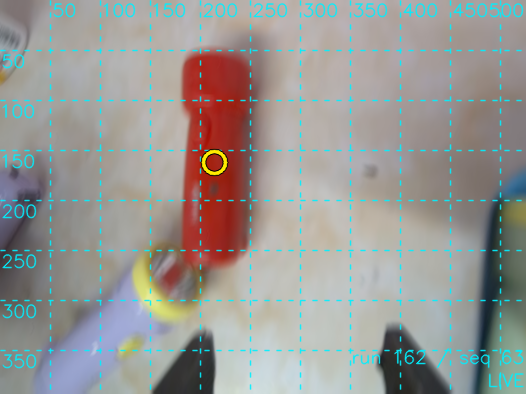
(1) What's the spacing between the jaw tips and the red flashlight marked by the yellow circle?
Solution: 137 mm
